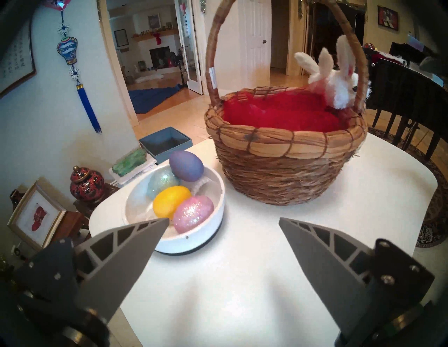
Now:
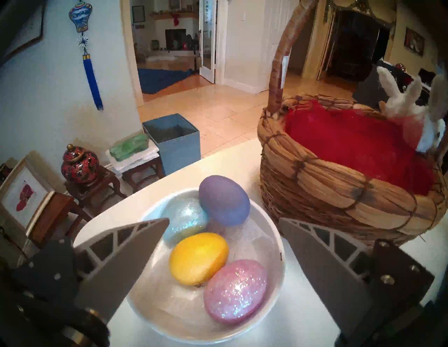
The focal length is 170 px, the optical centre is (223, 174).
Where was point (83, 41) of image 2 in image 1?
[75, 73]
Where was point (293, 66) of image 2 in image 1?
[277, 66]
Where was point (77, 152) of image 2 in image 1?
[83, 172]
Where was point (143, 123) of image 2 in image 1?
[140, 140]
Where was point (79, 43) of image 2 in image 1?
[71, 75]
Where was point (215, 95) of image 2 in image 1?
[204, 104]
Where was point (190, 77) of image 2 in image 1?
[179, 91]
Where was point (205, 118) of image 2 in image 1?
[196, 127]
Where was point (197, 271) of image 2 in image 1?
[168, 206]
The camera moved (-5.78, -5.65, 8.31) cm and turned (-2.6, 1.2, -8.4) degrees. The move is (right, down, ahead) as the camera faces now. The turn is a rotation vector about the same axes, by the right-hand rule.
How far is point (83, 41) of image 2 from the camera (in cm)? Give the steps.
Match in image 1: (75, 73)
Lens distortion: too large to triangulate
Depth by eye ≈ 68.6 cm
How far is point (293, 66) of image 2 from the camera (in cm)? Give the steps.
Match in image 1: (277, 66)
Lens distortion: too large to triangulate
Depth by eye ≈ 429.8 cm
